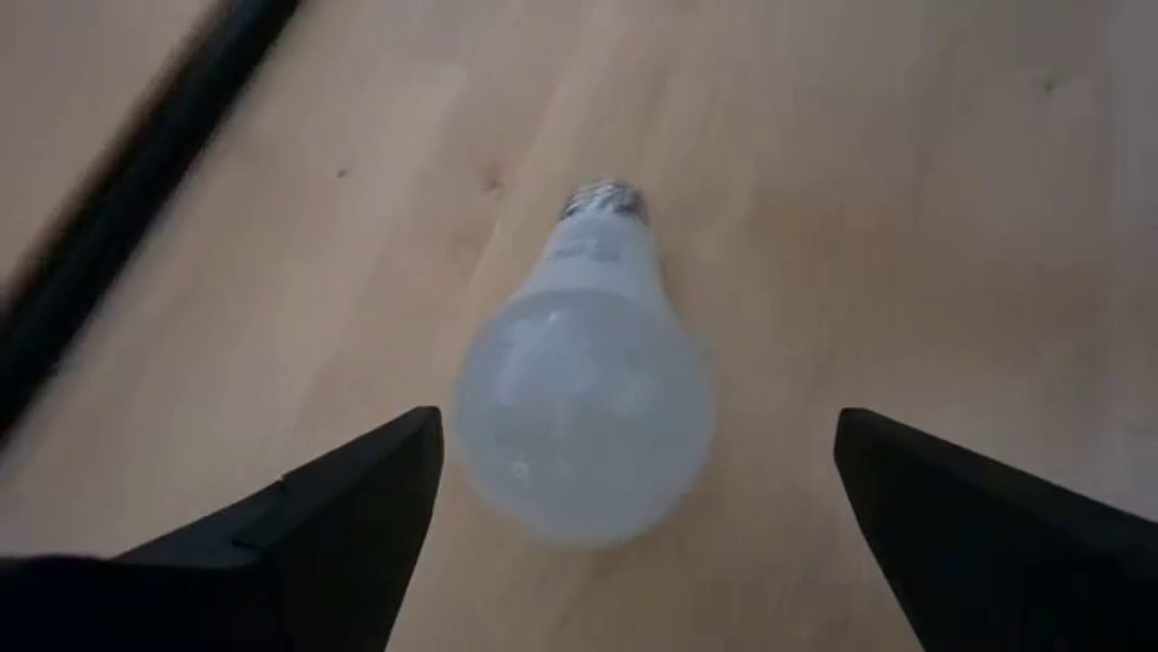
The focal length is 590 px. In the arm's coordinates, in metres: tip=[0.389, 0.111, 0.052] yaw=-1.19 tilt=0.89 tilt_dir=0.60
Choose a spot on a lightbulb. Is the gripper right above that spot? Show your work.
Lightbulb: at (579, 408)
Spot straight below the gripper: (672, 496)
Error right in the image ≈ -0.012 m
Error up in the image ≈ 0.007 m
Image right, in the arm's axes = (cos(yaw), sin(yaw)) = (cos(-1.19), sin(-1.19)) = (0.372, -0.928)
Image up, in the arm's axes = (-sin(yaw), cos(yaw)) = (0.928, 0.372)
Move = error right × image right + error up × image up = -0.012 × (0.372, -0.928) + 0.007 × (0.928, 0.372) = (0.002, 0.014) m
New position = tip + move = (0.389, 0.111) + (0.002, 0.014) = (0.391, 0.125) m
Length of the move = √(0.002² + 0.014²) = 0.014 m
Lined up (within 0.02 m)? 0.014 < 0.02, so yes
